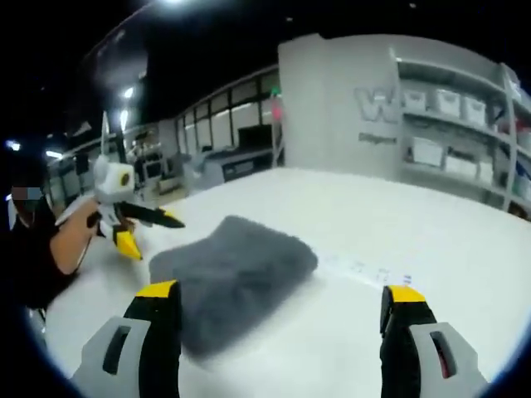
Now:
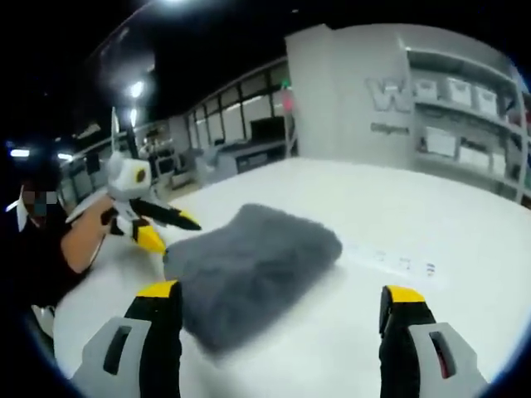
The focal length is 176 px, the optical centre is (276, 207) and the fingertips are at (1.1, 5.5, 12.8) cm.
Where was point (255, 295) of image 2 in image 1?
[236, 303]
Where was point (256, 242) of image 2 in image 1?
[238, 253]
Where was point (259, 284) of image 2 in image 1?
[239, 293]
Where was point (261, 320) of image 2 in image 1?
[241, 327]
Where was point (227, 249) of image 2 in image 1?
[210, 258]
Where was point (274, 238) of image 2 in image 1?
[254, 250]
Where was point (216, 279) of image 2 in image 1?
[198, 287]
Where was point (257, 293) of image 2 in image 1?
[237, 301]
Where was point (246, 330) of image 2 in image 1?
[227, 336]
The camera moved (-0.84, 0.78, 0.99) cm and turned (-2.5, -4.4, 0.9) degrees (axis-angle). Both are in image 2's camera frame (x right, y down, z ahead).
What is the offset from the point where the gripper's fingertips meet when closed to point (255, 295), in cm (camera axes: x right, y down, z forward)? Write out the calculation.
In image 1: (236, 303)
Lens distortion: too large to triangulate
Estimated depth ≈ 15.3 cm
Right of the camera ≈ -2.0 cm
Down from the camera ≈ 8.5 cm
From the fingertips = (right, down, depth) − fingertips = (-2.0, 8.5, 15.3) − (1.1, 5.5, 12.8) = (-3.1, 3.0, 2.5) cm
Between the fingers? no
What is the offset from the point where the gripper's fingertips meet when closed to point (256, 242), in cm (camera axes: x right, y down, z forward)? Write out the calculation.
In image 1: (238, 253)
Lens distortion: small
Without the rotation = (238, 253) rotated by (2.5, 4.4, -0.9) degrees = (253, 245)
Shift in x = 253 − 256 = -3 px, too small to triangulate
Estimated depth ≈ 19.9 cm
Right of the camera = (x − centre x) × depth ÷ focal length = (256 − 276) × 19.9 ÷ 176 = -2.3 cm
Down from the camera = (y − centre y) × depth ÷ focal length = (242 − 207) × 19.9 ÷ 176 = 4.0 cm
From the fingertips = (right, down, depth) − fingertips = (-2.3, 4.0, 19.9) − (1.1, 5.5, 12.8) = (-3.4, -1.5, 7.1) cm
Between the fingers? no
